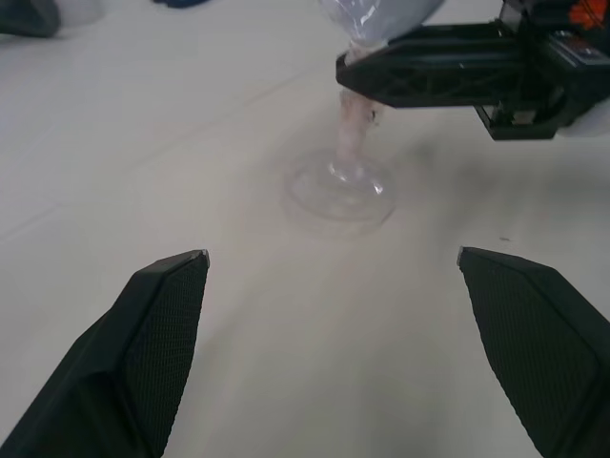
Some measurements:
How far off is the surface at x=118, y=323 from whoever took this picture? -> It's 2.5 in away.
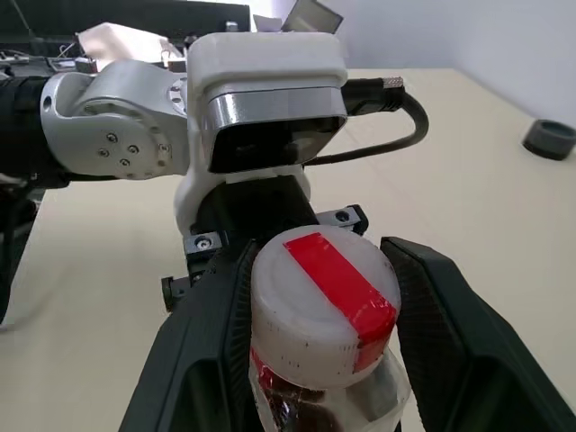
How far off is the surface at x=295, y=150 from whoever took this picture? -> It's 4.8 in away.
